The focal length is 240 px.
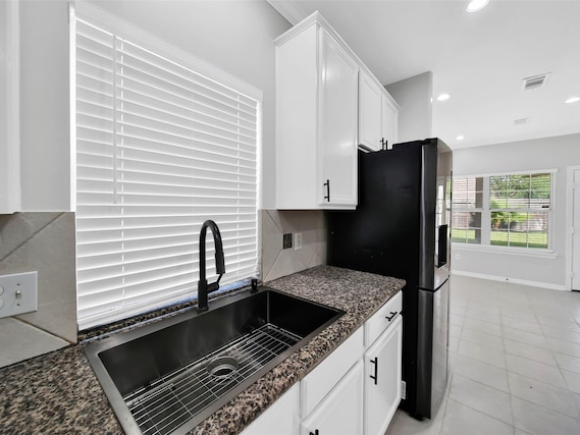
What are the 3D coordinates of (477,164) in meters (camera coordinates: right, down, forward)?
(3.78, -1.08, 5.03)

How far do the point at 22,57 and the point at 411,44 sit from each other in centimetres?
242

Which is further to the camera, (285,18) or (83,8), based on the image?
(285,18)

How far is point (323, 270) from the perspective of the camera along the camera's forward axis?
1.86m

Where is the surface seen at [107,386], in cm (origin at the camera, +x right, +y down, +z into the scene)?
(-48, 44, 61)

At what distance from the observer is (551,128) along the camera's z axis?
13.7 ft

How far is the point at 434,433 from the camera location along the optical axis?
1.56 meters

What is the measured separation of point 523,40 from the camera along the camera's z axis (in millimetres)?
2003

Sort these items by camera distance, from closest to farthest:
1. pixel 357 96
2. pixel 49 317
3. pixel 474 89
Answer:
pixel 49 317 < pixel 357 96 < pixel 474 89

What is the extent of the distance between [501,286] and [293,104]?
5140 millimetres

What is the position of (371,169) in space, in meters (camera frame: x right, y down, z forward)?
(0.59, -0.35, 1.79)

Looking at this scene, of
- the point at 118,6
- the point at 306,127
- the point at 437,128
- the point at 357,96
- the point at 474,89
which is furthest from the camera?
the point at 437,128

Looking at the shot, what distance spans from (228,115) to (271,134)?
332 mm

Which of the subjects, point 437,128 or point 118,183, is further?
point 437,128

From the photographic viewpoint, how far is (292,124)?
1495 mm

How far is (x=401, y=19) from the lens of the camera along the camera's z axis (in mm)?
1765

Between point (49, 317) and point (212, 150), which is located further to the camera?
point (212, 150)

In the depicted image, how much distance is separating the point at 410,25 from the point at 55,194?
7.84 ft

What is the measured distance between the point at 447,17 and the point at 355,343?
2263 mm

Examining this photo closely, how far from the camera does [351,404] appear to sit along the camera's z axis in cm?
107

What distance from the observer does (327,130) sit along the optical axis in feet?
4.77

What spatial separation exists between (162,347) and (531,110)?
16.2 ft

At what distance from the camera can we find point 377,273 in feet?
5.76
